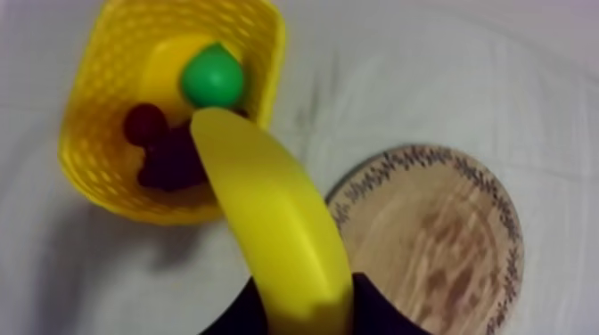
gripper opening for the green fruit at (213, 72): 6.3cm
